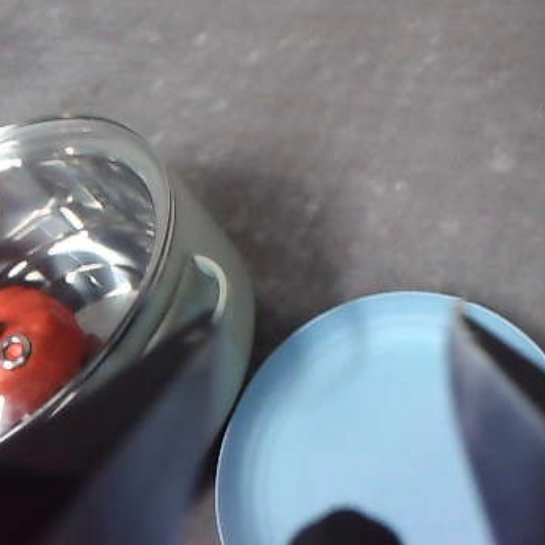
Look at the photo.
[request] If the pumpkin near column 16, row 346 were moved to the opposite side of the gripper, would it then be to the left of the gripper from the camera's view?
Options: yes | no
[reply] no
[request] Suppose another picture is butted against this photo's left edge. Is the pumpkin near column 16, row 346 nearer that shared border than the opposite edge?
Options: yes | no
[reply] yes
